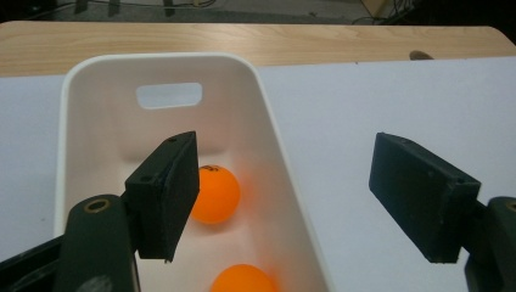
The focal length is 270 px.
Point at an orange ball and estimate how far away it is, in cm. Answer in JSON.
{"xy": [216, 203], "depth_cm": 17.8}
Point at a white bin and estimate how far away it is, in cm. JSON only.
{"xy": [112, 133], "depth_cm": 17.9}
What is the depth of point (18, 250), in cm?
17.2
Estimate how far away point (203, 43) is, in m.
0.332
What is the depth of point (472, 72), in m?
0.380
